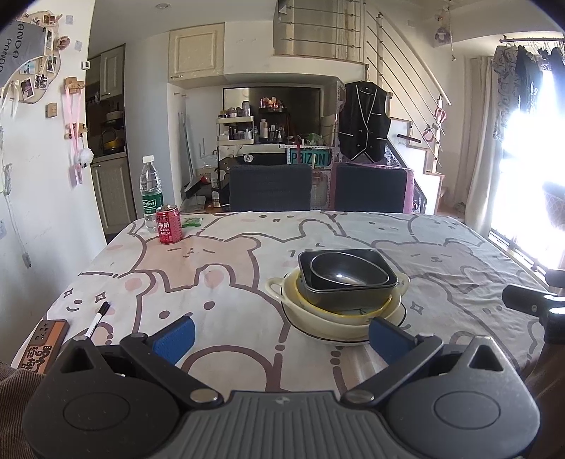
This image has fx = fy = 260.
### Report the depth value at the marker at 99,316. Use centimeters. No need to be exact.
39

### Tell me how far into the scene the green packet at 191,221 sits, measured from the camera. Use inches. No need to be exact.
31

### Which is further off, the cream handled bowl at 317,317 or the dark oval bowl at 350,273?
dark oval bowl

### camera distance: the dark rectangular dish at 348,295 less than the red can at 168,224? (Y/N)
Y

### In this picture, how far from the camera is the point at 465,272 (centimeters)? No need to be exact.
55

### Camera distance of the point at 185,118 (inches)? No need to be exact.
91

